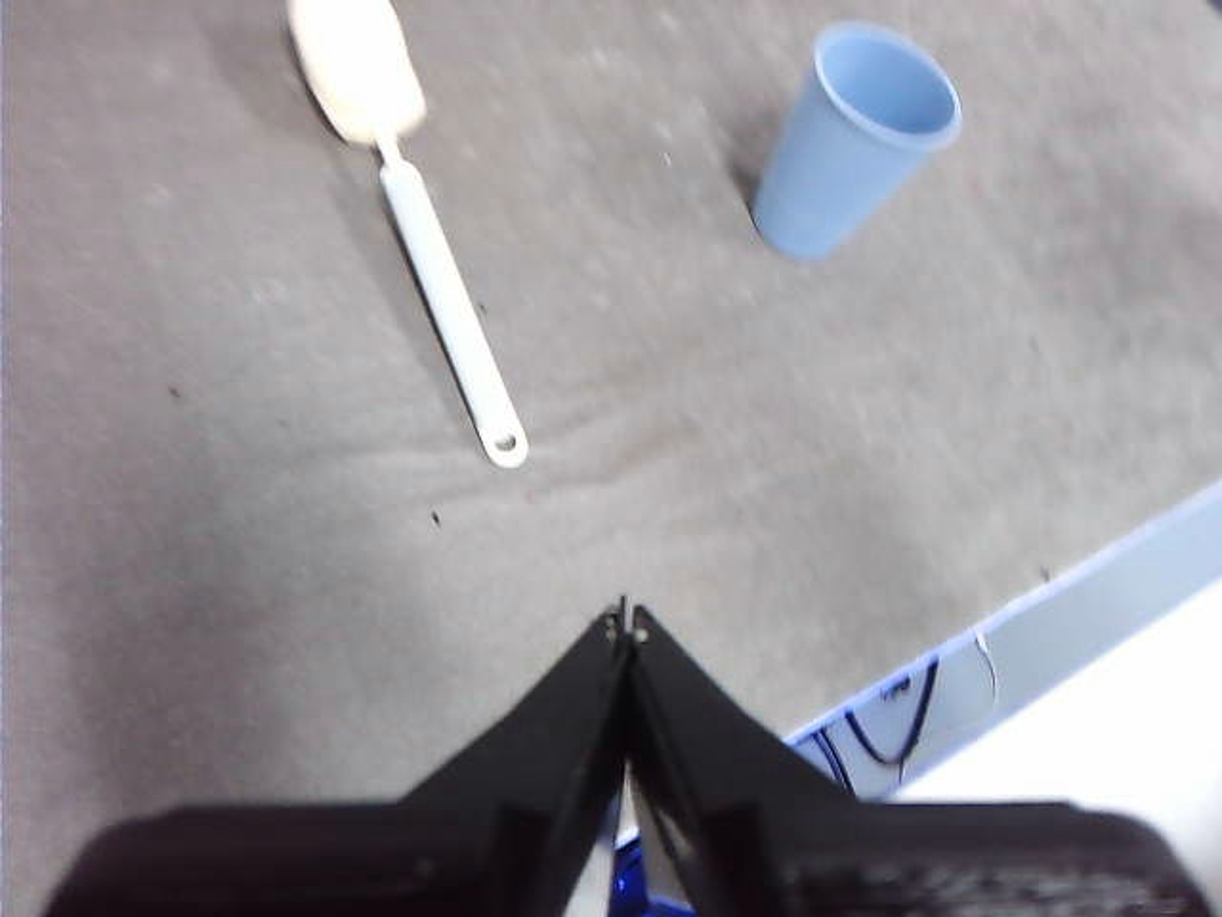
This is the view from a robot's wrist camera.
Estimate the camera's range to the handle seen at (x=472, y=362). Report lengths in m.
0.406 m
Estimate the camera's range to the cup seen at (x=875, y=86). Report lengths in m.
0.483 m
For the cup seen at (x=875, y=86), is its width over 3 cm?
yes
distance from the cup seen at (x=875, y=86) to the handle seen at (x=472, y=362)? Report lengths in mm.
276 mm
